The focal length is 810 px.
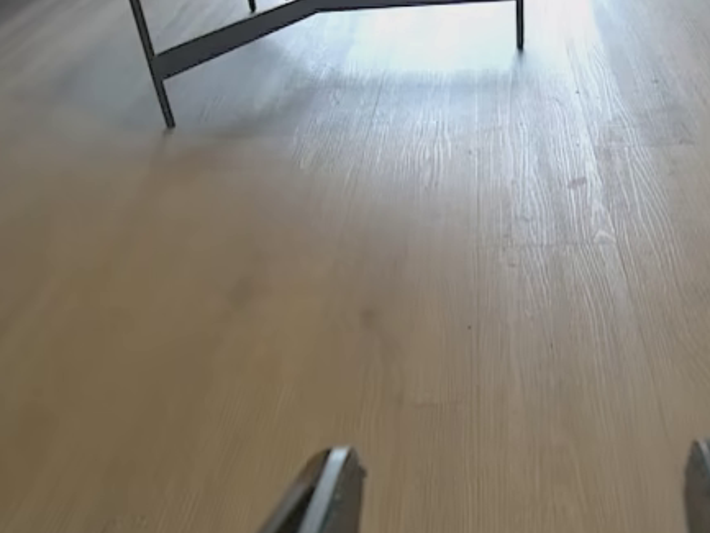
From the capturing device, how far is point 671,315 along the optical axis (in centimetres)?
87.1

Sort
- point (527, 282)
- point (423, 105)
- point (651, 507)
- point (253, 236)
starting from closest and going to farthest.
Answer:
point (651, 507)
point (527, 282)
point (253, 236)
point (423, 105)

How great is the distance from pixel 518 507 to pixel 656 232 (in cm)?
50.0

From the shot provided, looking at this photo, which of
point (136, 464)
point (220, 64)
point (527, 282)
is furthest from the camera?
point (220, 64)

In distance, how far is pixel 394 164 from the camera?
1286 mm

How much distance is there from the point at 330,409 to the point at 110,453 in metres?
0.211

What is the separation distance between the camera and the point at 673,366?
2.629 ft

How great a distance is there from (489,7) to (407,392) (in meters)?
1.318

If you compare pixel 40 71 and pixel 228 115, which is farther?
pixel 40 71

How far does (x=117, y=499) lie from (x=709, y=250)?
0.720 meters

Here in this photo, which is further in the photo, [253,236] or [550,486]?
[253,236]

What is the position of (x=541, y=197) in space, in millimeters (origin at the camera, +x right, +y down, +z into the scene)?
(263, -97, 1138)

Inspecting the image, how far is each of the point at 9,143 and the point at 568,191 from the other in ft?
3.176

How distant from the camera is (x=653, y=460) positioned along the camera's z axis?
0.698 meters

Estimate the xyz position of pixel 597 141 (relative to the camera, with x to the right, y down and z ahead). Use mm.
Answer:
(381, -197, 1262)

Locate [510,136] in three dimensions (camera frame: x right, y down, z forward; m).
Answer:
(0.253, -0.209, 1.321)

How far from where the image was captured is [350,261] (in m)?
1.067

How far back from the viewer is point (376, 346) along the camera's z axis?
0.911 m

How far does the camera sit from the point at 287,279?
1053 mm

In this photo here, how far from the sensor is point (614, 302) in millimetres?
909

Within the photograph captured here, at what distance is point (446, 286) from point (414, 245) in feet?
0.362

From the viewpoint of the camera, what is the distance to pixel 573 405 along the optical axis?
778 millimetres
